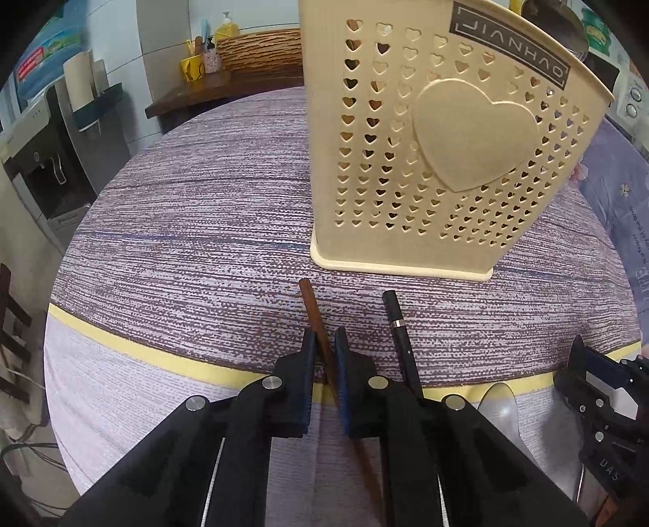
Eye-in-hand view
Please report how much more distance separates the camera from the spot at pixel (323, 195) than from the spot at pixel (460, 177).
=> 2.3 cm.
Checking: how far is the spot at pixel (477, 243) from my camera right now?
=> I'd estimate 12.5 cm.
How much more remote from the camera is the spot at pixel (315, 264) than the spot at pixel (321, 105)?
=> My estimate is 8.3 cm.
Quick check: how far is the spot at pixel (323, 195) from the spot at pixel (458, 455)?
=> Somewhere around 11.2 cm.
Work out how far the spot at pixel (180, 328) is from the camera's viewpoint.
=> Roughly 12.9 cm from the viewpoint.
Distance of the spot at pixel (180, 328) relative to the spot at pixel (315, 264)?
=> About 9.4 cm.
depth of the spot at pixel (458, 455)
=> Roughly 4.4 cm.
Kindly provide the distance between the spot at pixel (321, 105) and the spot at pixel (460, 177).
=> I get 6.3 cm.
